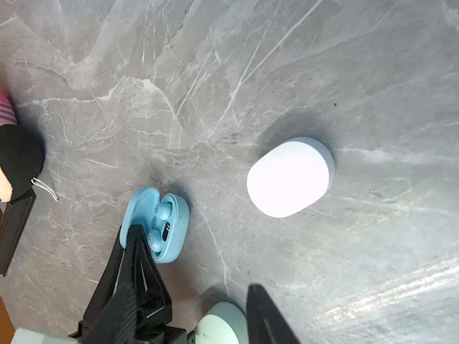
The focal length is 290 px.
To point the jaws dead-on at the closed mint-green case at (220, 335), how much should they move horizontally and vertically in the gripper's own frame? 2.8 cm right, then 16.9 cm down
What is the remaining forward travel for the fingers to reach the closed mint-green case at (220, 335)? approx. 8.7 cm
